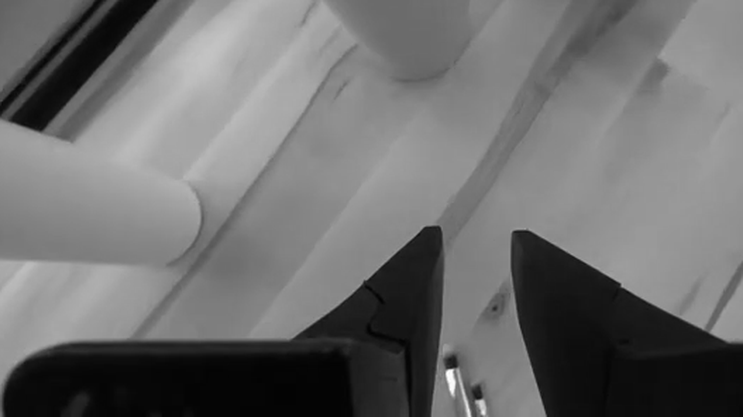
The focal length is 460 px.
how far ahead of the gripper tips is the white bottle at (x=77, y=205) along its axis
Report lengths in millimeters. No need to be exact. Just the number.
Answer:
63
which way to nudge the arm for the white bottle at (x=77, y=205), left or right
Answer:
left
